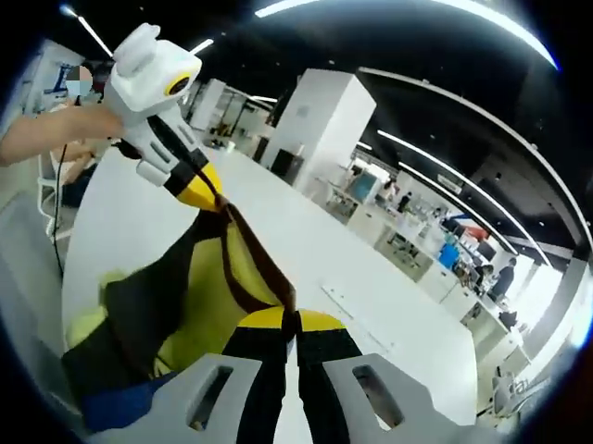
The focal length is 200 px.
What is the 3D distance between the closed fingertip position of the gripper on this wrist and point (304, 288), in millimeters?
359

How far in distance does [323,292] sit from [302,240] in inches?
9.96

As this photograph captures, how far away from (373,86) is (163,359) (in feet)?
12.319

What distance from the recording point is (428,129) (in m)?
2.852

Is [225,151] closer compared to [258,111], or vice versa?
[225,151]

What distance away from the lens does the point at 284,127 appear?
312.9 centimetres

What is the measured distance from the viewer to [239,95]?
22.048 feet

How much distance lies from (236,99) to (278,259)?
8471 millimetres

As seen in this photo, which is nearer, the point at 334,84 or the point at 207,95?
the point at 334,84

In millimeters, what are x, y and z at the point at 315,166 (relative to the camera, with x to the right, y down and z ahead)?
(366, -900, 2987)

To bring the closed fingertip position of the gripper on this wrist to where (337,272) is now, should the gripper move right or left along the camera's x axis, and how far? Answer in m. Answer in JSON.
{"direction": "right", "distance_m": 0.135}

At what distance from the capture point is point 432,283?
5.624 ft

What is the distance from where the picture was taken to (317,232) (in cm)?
82.8

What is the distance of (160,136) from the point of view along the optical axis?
0.492 ft

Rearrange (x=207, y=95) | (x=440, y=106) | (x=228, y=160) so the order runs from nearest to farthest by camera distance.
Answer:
(x=228, y=160)
(x=440, y=106)
(x=207, y=95)

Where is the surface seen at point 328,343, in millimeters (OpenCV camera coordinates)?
(15, 51, 70)

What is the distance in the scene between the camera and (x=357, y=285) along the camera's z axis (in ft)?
1.916

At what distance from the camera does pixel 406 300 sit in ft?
2.051

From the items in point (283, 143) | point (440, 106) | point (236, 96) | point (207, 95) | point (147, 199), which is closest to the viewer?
point (147, 199)

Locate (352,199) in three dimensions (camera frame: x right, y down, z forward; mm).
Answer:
(777, -308, 2440)

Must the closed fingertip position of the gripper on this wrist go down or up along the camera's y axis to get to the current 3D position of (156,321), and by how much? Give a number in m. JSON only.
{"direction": "down", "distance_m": 0.082}

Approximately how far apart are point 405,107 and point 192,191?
3.833 meters

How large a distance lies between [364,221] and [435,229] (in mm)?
908

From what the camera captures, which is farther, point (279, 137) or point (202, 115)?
point (202, 115)

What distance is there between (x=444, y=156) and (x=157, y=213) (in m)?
5.226

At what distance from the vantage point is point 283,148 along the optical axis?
3148mm

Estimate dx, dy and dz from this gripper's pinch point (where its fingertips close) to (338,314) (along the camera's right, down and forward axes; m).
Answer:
(0.101, 0.164, 0.301)
